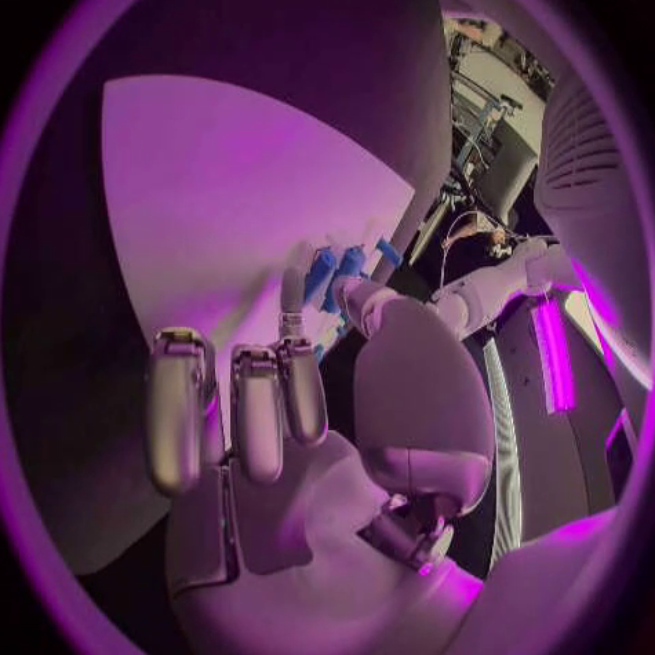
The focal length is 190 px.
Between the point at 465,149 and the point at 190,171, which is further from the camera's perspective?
the point at 465,149

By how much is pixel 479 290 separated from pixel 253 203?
0.485m

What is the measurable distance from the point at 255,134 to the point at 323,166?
5.4 centimetres

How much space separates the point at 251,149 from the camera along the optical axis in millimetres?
64

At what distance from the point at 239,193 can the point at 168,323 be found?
0.065m

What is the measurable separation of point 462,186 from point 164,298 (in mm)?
986

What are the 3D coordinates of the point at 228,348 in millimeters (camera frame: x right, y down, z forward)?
(-78, 13, 133)

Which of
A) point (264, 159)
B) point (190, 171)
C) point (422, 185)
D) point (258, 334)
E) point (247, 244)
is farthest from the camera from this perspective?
point (422, 185)

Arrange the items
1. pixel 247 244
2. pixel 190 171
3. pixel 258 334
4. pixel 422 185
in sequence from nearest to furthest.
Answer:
pixel 190 171
pixel 247 244
pixel 258 334
pixel 422 185

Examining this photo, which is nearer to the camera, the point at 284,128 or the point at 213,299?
the point at 284,128

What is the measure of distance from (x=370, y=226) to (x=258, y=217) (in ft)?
0.549

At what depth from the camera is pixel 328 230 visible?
0.153m

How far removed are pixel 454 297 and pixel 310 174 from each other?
1.362 feet

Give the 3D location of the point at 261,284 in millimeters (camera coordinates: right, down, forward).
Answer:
(-47, -24, 126)

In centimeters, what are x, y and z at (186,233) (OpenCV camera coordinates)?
(-6.1, -3.3, 6.2)

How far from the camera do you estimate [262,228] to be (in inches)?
3.82

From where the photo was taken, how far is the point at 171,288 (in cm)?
6.9

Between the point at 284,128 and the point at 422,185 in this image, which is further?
the point at 422,185

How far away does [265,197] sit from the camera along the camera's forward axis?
0.282 feet

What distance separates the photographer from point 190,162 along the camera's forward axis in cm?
4.7

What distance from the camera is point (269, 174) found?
7.9 centimetres

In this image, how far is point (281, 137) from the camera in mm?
70

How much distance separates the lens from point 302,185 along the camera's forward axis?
0.329 feet
